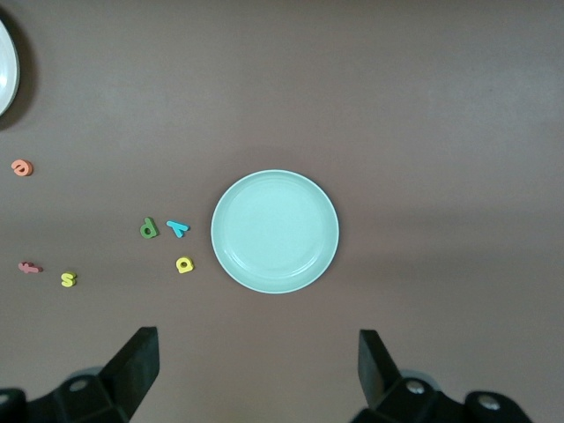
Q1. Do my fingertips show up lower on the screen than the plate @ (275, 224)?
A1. yes

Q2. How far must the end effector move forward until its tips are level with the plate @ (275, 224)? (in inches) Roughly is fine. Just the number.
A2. 15

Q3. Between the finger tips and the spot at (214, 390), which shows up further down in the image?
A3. the spot at (214, 390)

